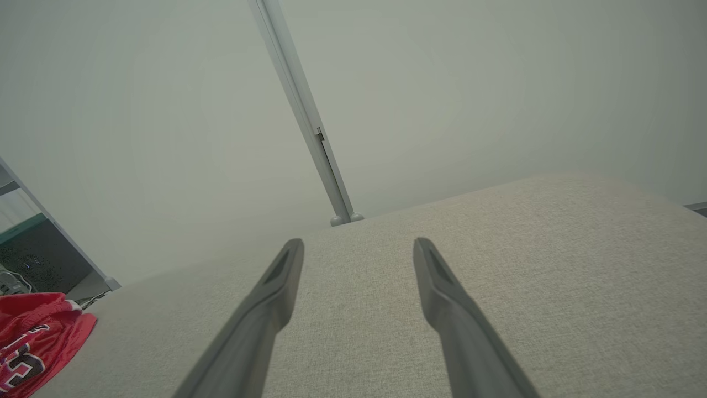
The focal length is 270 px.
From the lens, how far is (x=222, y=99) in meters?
0.69

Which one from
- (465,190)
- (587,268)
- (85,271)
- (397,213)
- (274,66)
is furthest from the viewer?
(85,271)

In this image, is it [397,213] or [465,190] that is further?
[465,190]

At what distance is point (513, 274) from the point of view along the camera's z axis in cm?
27.6

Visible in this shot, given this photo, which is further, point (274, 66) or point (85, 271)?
point (85, 271)

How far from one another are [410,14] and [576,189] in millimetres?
466

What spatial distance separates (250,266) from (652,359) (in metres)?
0.48

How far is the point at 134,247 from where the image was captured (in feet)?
3.16

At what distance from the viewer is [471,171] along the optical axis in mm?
710

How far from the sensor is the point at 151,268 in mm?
1007

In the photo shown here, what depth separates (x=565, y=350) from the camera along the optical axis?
202mm

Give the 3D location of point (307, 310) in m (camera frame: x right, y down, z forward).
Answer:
(-0.054, 0.106, 0.318)

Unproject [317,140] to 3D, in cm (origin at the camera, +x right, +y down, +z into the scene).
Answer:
(-9.5, -21.2, 72.6)

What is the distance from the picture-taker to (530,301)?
24.5 cm

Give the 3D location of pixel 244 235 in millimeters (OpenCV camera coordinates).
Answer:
(-358, 49, 896)

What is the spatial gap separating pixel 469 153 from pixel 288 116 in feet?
1.55

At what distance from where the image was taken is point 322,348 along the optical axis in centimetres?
26.7

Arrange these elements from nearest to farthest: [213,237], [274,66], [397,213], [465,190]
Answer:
[397,213] → [274,66] → [465,190] → [213,237]

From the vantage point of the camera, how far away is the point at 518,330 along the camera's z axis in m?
0.23

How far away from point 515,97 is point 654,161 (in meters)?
0.40

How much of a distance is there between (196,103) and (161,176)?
0.883ft

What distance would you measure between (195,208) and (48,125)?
0.47 metres

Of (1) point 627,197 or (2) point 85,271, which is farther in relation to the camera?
(2) point 85,271
